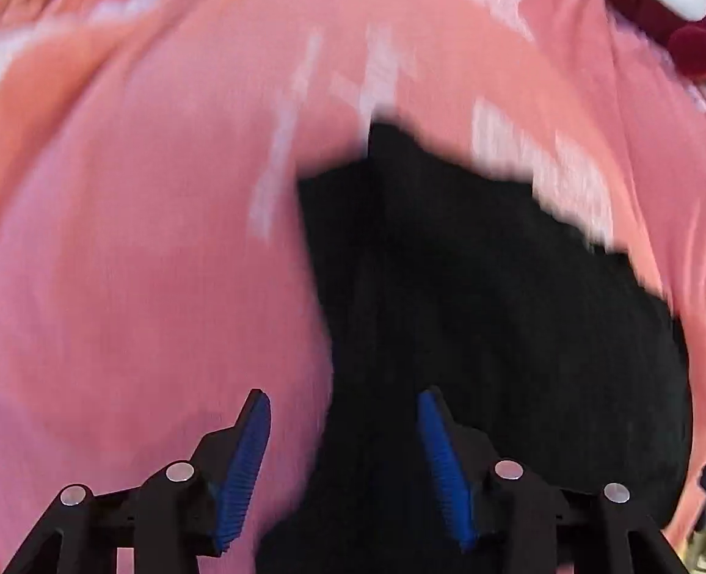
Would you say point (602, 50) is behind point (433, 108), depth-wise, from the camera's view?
Yes.
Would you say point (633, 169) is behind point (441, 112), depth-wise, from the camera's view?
Yes.
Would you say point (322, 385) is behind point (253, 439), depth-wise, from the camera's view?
Yes.
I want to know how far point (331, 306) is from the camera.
About 6.9 inches.
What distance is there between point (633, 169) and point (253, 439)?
About 27.2 inches.
